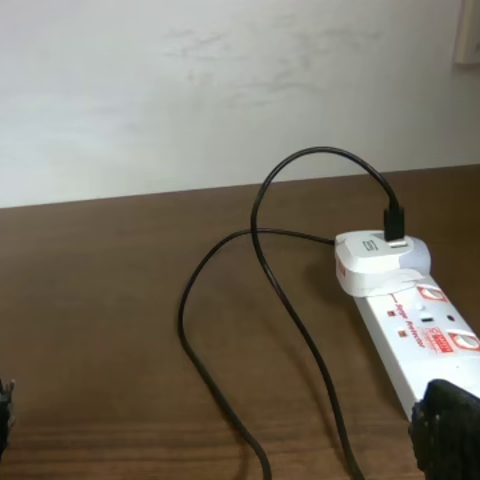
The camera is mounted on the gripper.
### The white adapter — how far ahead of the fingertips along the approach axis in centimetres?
The white adapter is 16.6 cm ahead.

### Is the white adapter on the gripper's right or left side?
Hmm, right.

